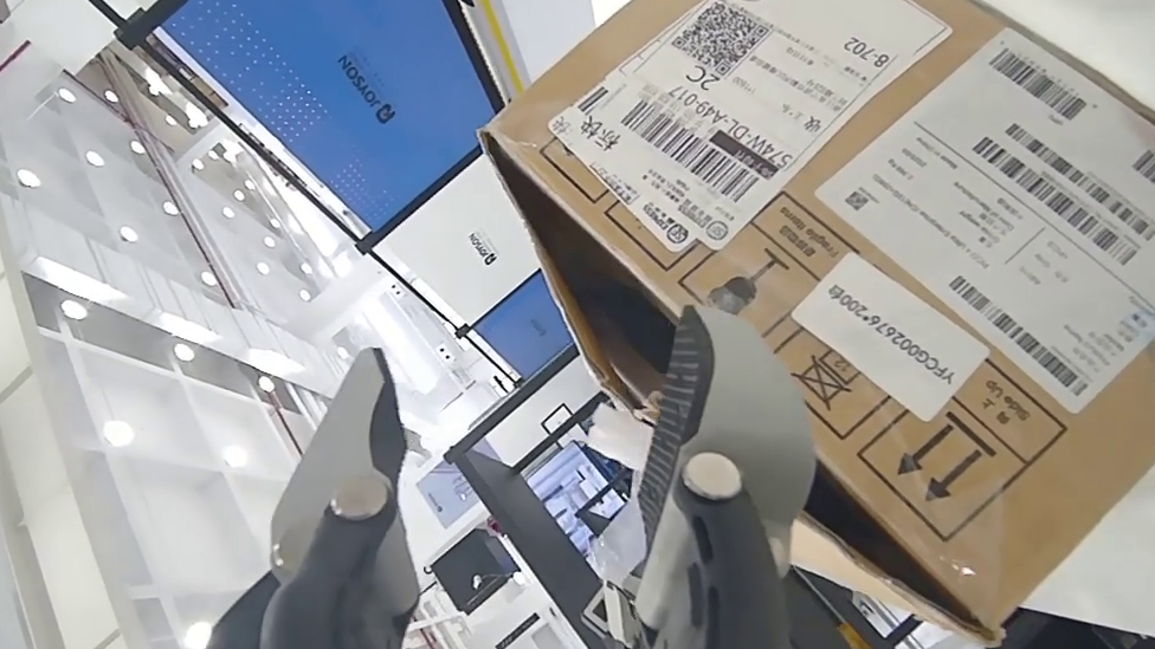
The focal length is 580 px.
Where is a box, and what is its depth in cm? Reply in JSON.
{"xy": [999, 280], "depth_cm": 16.6}
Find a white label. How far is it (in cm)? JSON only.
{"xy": [1052, 215], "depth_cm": 16.7}
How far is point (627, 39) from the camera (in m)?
0.22
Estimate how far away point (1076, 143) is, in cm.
17.0
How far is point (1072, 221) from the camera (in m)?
0.17
